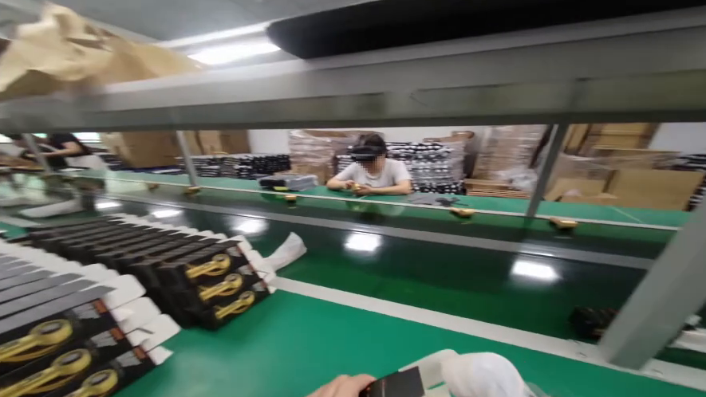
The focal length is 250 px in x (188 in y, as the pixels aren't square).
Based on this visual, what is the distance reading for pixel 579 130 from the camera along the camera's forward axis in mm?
3456

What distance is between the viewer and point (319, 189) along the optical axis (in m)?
1.66

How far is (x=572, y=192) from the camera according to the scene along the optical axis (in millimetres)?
2988

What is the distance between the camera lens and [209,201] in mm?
1725

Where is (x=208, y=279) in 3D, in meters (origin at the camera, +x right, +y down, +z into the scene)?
(-0.228, 0.172, 0.398)

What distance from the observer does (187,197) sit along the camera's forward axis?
1.63m

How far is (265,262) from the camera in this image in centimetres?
53.7

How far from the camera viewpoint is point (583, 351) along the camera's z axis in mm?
304

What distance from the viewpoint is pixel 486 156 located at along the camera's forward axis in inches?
182.61

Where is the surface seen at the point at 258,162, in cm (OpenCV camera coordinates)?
(-206.5, -101.5, 596.4)

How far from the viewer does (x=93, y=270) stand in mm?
406

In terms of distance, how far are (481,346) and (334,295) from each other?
271mm

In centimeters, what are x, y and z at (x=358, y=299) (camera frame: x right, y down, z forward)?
(1.0, 25.1, 44.2)
